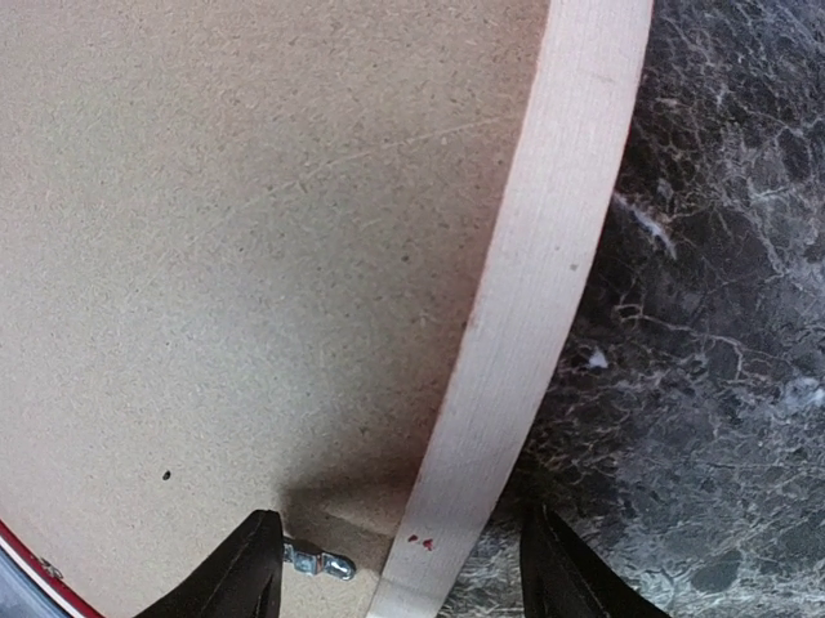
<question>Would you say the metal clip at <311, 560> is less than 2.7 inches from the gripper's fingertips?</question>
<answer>Yes.</answer>
